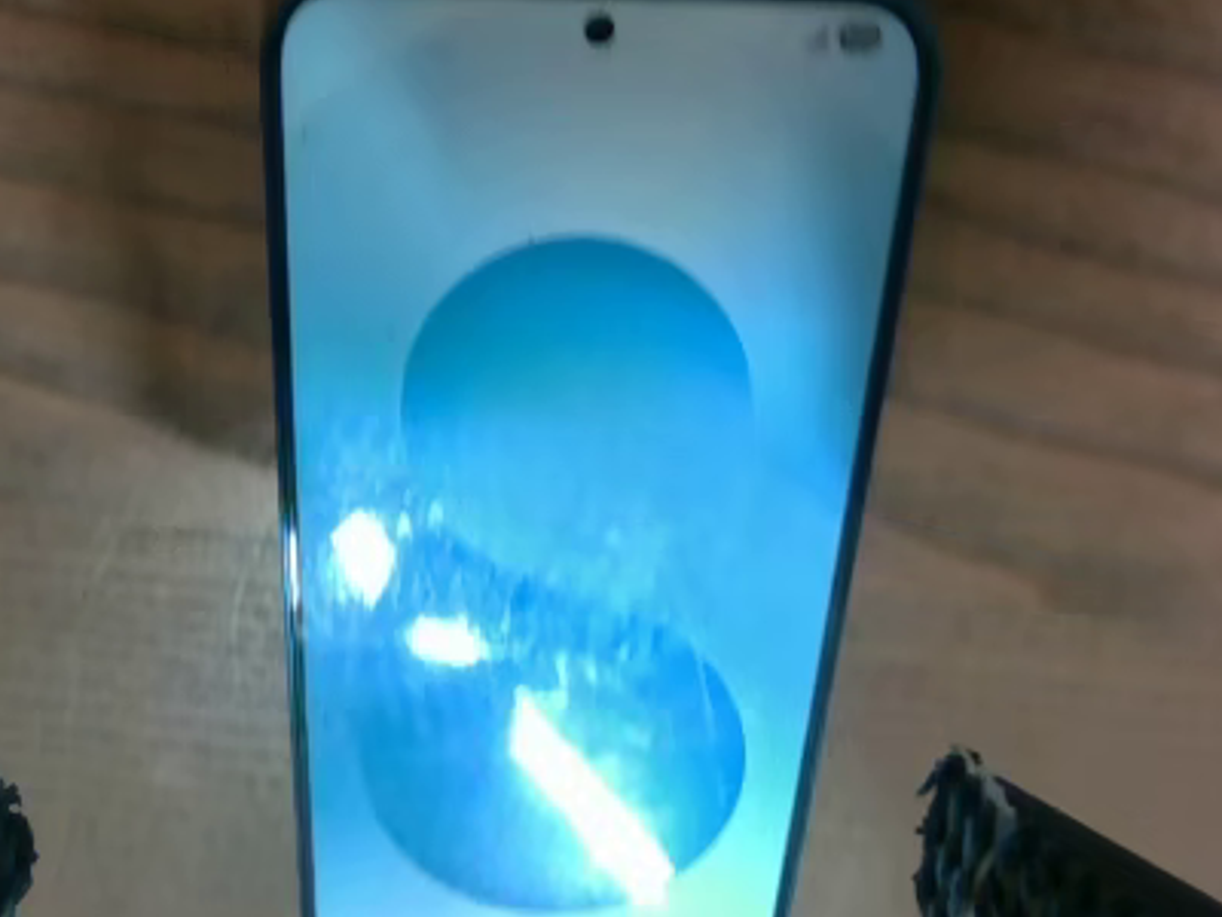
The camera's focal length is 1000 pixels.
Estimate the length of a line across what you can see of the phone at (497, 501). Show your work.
Physical span ≈ 7.4 cm
Edge pixels: (282, 501), (859, 501)
Span in pixels = 859 - 282 = 577 px
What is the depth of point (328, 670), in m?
0.138
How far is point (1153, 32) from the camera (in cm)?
11.4
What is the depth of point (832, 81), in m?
0.109
